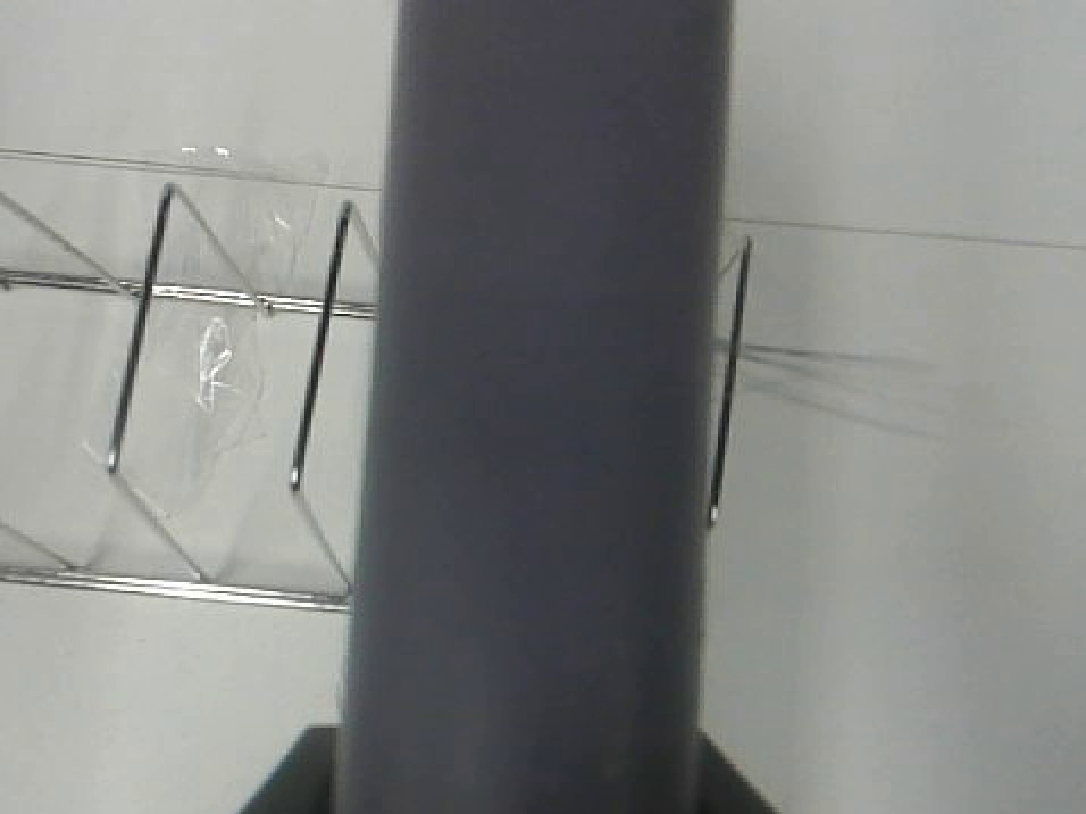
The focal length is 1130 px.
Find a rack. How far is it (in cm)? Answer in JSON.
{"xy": [44, 562], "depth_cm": 31.2}
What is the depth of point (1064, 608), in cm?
31.1
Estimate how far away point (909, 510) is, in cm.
31.6
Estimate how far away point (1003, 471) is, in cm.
31.8
